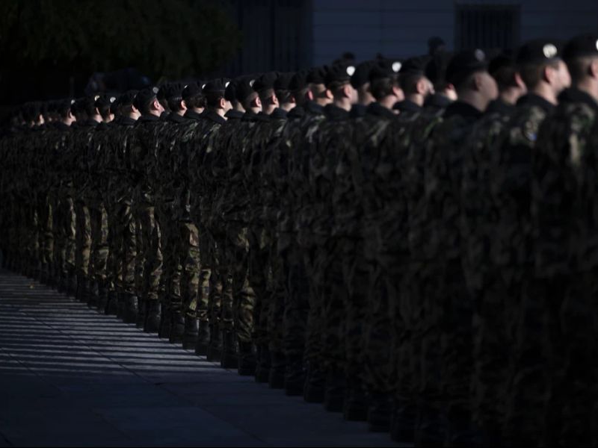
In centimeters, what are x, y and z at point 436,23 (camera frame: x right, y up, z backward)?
(279, 407, -5800)

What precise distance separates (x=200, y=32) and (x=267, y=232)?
4239cm

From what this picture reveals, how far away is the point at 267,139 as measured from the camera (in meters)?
18.4

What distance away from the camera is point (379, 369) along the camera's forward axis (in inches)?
597

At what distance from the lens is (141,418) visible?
16674 millimetres

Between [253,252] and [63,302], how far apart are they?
446 inches

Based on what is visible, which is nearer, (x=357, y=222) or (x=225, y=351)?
(x=357, y=222)

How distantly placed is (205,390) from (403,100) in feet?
12.5

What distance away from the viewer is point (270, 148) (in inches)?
717

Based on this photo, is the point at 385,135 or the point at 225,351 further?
the point at 225,351

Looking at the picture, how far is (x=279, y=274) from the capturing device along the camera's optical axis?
18152 millimetres

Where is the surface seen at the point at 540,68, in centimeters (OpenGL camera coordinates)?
(111, 72, -1320)

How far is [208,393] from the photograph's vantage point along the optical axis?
1846cm

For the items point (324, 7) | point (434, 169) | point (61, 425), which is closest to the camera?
point (434, 169)

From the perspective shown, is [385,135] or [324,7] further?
[324,7]

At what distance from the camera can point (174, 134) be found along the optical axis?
22.8 meters

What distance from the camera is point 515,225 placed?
41.2 ft

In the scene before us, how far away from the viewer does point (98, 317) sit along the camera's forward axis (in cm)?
2730

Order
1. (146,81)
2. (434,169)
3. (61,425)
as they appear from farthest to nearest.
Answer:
(146,81) > (61,425) > (434,169)

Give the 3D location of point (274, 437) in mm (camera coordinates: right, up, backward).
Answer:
(-131, -1151, -15398)

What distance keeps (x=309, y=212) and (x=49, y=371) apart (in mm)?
4410

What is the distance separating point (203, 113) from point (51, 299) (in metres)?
8.72

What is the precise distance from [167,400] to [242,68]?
46.6m
